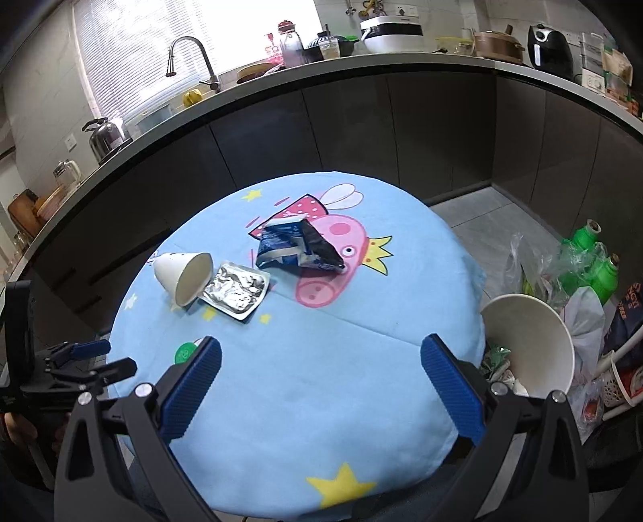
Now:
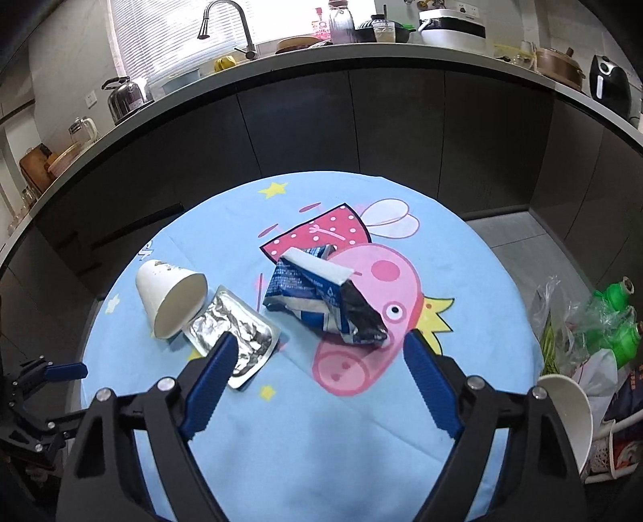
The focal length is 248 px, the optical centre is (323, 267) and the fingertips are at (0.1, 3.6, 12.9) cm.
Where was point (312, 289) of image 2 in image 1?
[288, 241]
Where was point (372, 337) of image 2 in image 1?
[333, 263]
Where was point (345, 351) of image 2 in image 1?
[317, 280]
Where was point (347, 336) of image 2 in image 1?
[315, 264]
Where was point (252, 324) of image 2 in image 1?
[250, 276]
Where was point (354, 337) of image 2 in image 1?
[319, 263]
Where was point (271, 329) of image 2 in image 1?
[263, 276]
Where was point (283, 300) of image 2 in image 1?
[270, 255]
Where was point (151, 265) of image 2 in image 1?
[167, 255]
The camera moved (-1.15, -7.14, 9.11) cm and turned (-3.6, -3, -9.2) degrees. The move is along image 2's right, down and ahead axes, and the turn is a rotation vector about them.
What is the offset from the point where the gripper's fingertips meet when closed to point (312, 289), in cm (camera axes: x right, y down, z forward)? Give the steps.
Same point in image 1: (288, 241)
Lens distortion: small
Corrected for the turn = (288, 241) rotated by (3.6, 3, 9.2) degrees = (307, 221)
Shift in y = 221 - 289 = -68 px
Pixels from centre = 221 - 267 = -46 px
Depth = (focal length * move down - pixels from centre * move ahead) / shift = (248 * (-7.14) - (-46) * 9.11) / (-68) = (-1770.72 - (-419.06)) / (-68) = -1351.66 / (-68) = 19.9 cm
Right of the camera = (x - centre x) * depth / focal length = (312 - 323) * 19.9 / 248 = -0.9 cm
Down from the camera = (y - centre y) * depth / focal length = (289 - 267) * 19.9 / 248 = 1.8 cm
Offset = (right, down, depth) - fingertips = (-0.9, 1.8, 19.9) - (0.1, 3.6, 12.9) = (-1.0, -1.8, 7.0) cm
Between the fingers? no
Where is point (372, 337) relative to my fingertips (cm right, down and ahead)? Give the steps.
Same point in image 1: (333, 263)
Lens distortion: small
Corrected for the turn = (333, 263) rotated by (3.6, 3, 9.2) degrees = (348, 250)
Shift in y = 250 - 337 = -87 px
Pixels from centre = 250 - 267 = -17 px
Depth = (focal length * move down - pixels from centre * move ahead) / shift = (248 * (-7.14) - (-17) * 9.11) / (-87) = (-1770.72 - (-154.87)) / (-87) = -1615.85 / (-87) = 18.6 cm
Right of the camera: about 3.9 cm
Down from the camera: about 5.5 cm
Offset = (right, down, depth) - fingertips = (3.9, 5.5, 18.6) - (0.1, 3.6, 12.9) = (3.8, 1.9, 5.7) cm
Between the fingers? no
